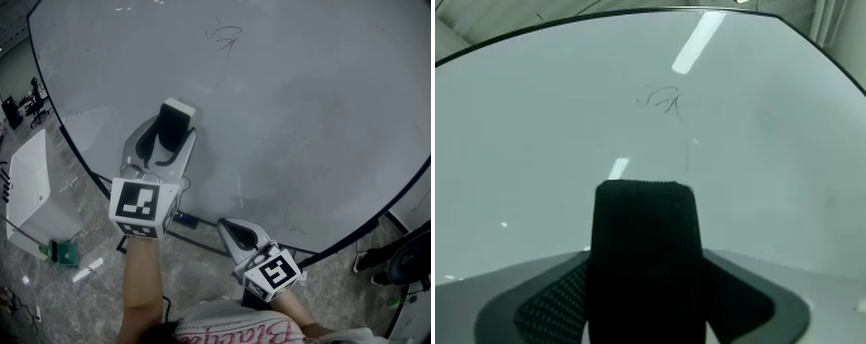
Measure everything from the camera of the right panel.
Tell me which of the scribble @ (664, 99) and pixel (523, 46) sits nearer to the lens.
the scribble @ (664, 99)
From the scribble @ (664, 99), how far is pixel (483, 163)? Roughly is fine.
0.16 metres
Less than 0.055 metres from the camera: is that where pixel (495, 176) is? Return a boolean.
false
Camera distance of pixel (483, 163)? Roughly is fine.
0.13 metres
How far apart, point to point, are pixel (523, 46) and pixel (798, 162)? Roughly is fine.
0.33 metres
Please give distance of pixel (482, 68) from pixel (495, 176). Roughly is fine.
0.17 metres
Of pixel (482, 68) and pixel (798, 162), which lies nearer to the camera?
pixel (798, 162)
